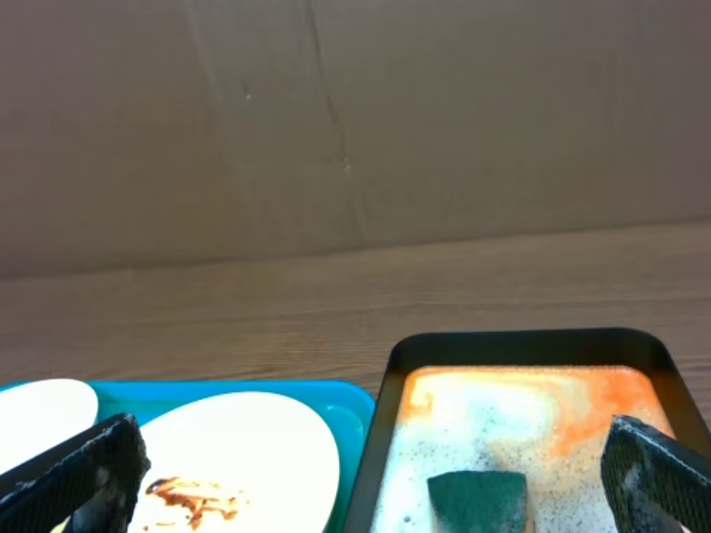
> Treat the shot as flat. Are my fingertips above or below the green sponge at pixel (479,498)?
The fingertips appear above the green sponge at pixel (479,498) in the shot.
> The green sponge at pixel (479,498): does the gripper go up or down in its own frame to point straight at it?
In gripper coordinates, pointing straight at the green sponge at pixel (479,498) requires the gripper to move down.
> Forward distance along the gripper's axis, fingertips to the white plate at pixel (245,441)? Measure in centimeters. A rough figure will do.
Measured along the approach axis, the fingertips are short of the white plate at pixel (245,441) by 20 cm.
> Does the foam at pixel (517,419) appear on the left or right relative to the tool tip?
In this image, the foam at pixel (517,419) sits on the gripper's right.
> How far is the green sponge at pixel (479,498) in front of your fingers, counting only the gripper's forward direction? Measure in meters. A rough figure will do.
Depth-wise, along the approach, the green sponge at pixel (479,498) lies in front of the fingers by 0.11 m.
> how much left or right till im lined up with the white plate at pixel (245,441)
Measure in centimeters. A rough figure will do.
The left/right gap between the gripper fingers and the white plate at pixel (245,441) measures 10 cm to the left.
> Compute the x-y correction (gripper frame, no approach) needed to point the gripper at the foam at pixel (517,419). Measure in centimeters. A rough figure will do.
To center the foam at pixel (517,419) on the tool axis, the gripper moves 10 cm to the right and 16 cm down.
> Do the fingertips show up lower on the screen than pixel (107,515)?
No.
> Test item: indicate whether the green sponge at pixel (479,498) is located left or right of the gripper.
The green sponge at pixel (479,498) lies to the gripper's right.
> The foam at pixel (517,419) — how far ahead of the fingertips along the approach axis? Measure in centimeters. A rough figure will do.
The fingertips would come level with the foam at pixel (517,419) after a forward move of 18 cm.
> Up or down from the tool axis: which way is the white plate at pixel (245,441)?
To aim directly at the white plate at pixel (245,441), the end effector must shift, in its own frame, down.
